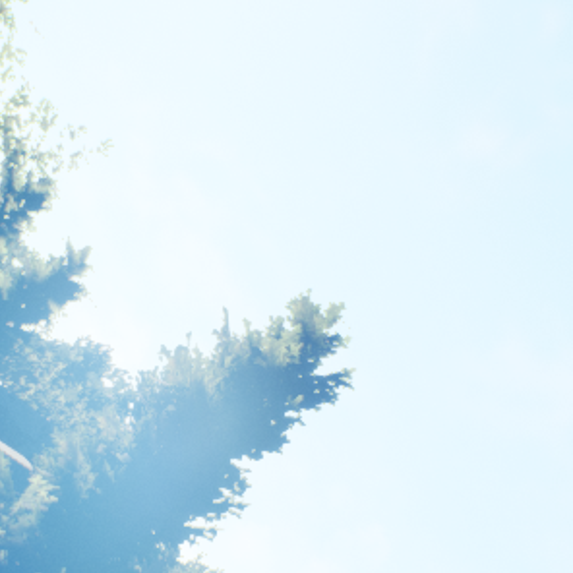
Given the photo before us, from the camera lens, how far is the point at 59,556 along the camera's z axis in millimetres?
15093

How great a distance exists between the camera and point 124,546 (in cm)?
1602

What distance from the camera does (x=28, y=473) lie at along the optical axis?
3487 centimetres

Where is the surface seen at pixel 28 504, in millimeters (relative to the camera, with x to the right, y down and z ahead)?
(-6864, 5810, 14886)

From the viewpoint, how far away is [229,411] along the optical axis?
18.1m

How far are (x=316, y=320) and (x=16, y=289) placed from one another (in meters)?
21.2

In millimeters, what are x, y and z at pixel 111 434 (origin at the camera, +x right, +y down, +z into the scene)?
(-5444, 4638, 18135)

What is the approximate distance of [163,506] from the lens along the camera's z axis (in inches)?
617

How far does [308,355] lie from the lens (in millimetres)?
19297

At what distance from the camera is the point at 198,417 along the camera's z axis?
17.8m

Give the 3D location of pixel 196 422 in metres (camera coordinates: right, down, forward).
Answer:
(-2.77, 4.23, 18.28)

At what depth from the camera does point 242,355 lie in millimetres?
19916

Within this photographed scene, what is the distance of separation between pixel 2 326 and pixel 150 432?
60.5 feet

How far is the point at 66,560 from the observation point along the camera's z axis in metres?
14.6
